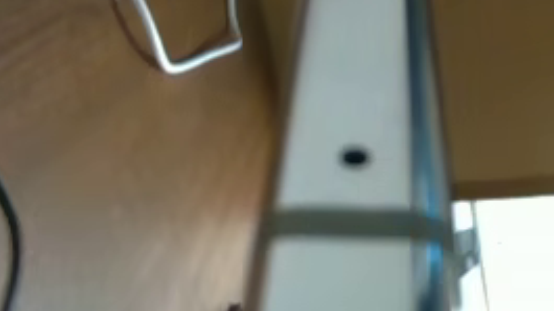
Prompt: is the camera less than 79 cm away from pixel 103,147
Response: Yep

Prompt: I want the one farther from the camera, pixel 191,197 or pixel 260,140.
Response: pixel 260,140

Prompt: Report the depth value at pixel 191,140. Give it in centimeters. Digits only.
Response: 62.5

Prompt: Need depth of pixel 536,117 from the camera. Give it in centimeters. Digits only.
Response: 84.2

